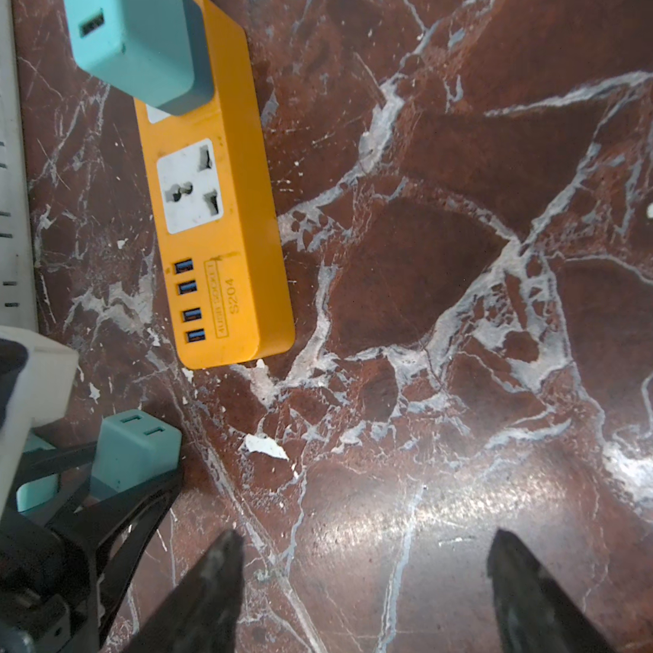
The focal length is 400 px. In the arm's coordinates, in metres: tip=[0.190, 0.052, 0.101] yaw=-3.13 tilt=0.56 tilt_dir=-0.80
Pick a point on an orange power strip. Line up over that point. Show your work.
Orange power strip: at (217, 239)
Spot straight below the gripper: (439, 423)
Offset right in the image ≈ -0.095 m
Offset up in the image ≈ 0.078 m
Image right, in the arm's axes = (cos(yaw), sin(yaw)) = (cos(-3.13), sin(-3.13)) = (-1.000, -0.012)
Image up, in the arm's axes = (-sin(yaw), cos(yaw)) = (0.012, -1.000)
Move = offset right × image right + offset up × image up = -0.095 × (-1.000, -0.012) + 0.078 × (0.012, -1.000) = (0.096, -0.077) m
Goal = tip + move = (0.190, 0.052) + (0.096, -0.077) = (0.286, -0.025) m
Length of the move = √(0.096² + (-0.077)²) = 0.123 m
Lined up before moving (within 0.02 m)? 0.123 ≥ 0.02, so no
